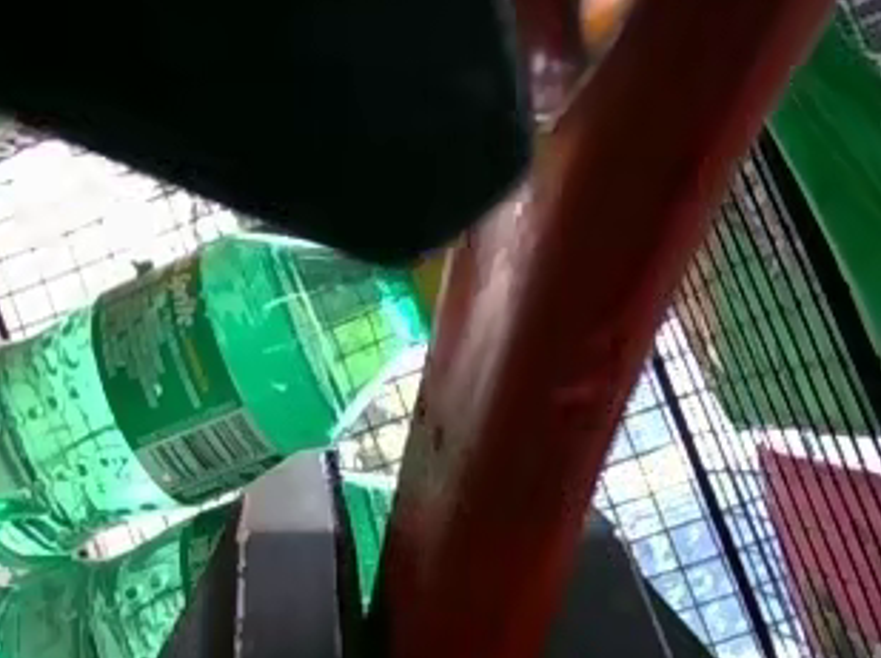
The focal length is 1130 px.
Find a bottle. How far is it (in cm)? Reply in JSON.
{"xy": [235, 357], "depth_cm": 26.0}
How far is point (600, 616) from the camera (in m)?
0.071
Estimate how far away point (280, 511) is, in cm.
8.2
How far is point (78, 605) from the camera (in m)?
0.279
